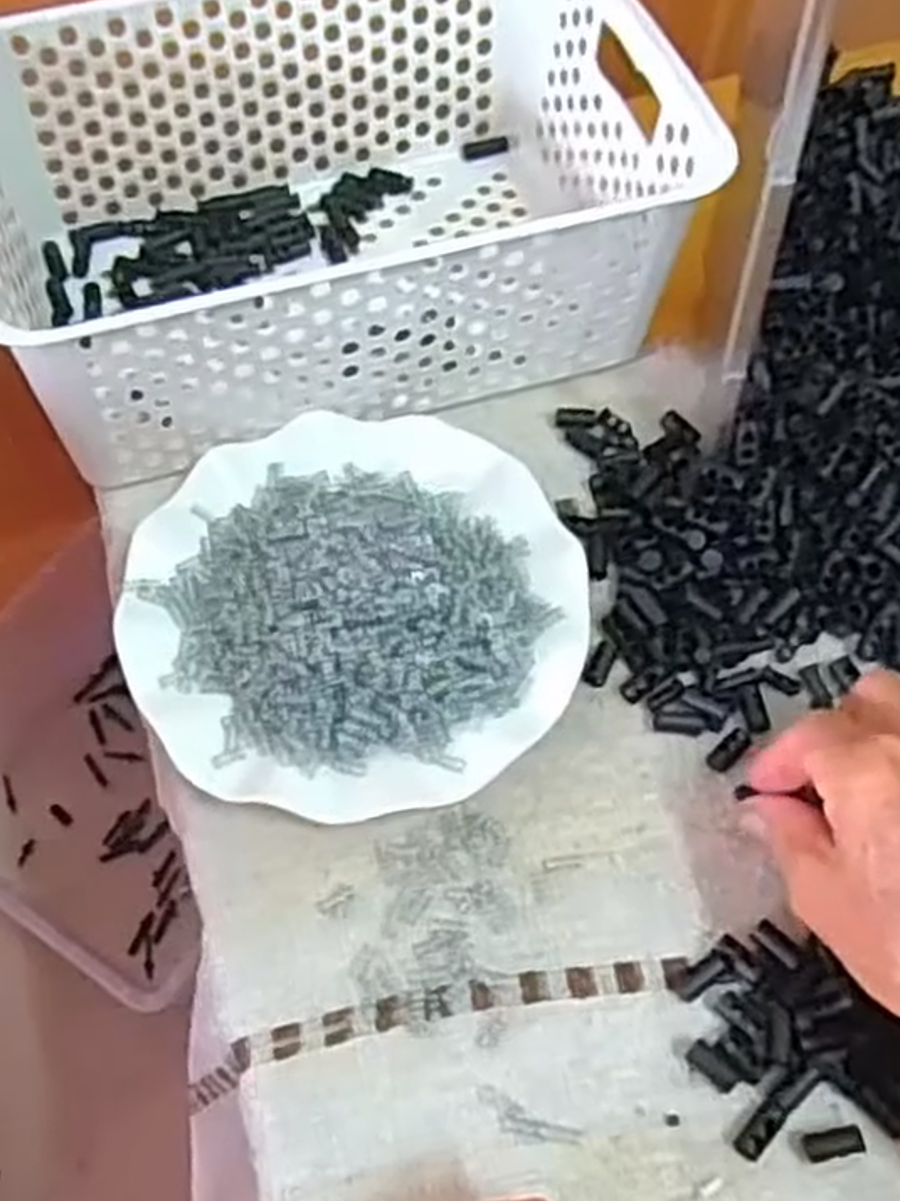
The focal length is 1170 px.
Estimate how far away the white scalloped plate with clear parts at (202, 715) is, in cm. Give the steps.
Opposite edges: (114, 617), (592, 617)
Actual span: about 19.0 cm
Span in pixels = 592 - 114 = 478 px
Depth = focal length * actual span / span in pixels = 1170 * 19.0 / 478 = 46.5 cm
